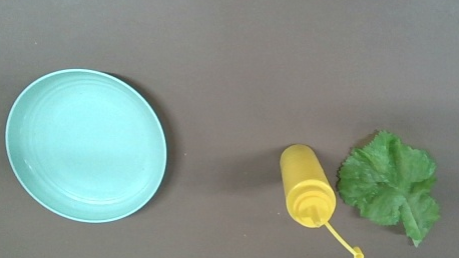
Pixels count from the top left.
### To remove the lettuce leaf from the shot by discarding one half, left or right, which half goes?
right

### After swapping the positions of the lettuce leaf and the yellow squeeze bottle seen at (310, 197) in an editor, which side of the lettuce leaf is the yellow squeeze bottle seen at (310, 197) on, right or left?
right

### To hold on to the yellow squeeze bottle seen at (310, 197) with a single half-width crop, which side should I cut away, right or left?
left

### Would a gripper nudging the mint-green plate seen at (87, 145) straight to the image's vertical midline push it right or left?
right

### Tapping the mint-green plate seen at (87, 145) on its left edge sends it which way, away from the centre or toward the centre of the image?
toward the centre

